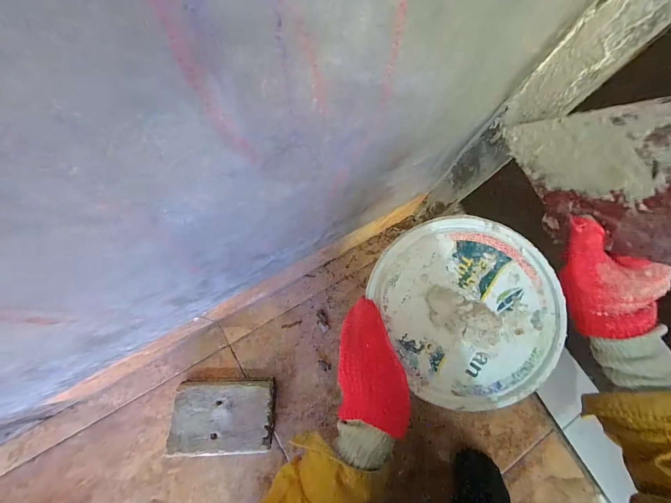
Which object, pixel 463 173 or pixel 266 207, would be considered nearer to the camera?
pixel 266 207

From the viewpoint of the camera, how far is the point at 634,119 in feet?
0.668

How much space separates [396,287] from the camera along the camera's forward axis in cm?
29.0

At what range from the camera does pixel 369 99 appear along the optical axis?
0.174 m

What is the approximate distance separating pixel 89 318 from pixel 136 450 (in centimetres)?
33.3

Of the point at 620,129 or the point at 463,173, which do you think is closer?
the point at 620,129

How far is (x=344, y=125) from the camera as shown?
0.598 ft

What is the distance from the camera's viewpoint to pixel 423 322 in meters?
0.282

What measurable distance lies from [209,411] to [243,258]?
26.2cm

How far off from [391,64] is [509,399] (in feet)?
0.926

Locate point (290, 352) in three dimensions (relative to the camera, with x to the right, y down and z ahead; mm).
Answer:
(-75, 167, 498)

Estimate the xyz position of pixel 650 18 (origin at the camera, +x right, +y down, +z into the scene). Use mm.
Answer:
(212, -157, 203)

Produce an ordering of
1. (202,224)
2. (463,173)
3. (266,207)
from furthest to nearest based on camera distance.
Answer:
1. (463,173)
2. (266,207)
3. (202,224)

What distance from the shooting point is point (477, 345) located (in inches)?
10.81

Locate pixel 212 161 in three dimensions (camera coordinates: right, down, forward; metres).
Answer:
(-0.060, -0.044, 0.147)

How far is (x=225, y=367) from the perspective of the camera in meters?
0.475

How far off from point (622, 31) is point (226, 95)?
284mm

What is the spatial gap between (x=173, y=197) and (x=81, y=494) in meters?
0.508

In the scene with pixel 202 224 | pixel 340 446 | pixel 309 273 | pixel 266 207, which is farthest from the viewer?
pixel 309 273

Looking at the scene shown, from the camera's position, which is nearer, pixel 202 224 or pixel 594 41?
pixel 202 224

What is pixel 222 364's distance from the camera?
1.560ft

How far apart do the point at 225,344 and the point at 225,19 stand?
1.541ft

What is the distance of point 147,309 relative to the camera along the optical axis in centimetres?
27.0
